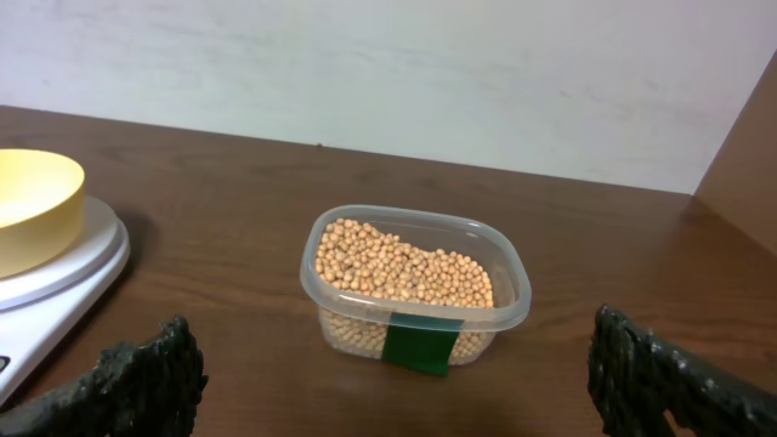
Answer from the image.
Suppose the image is cut in two down the middle and only the left piece is saved. Is the part of the scale at (50,293) in the saved piece? Answer: Yes
Is the scale at (50,293)'s pixel x-coordinate less than half the image width? Answer: Yes
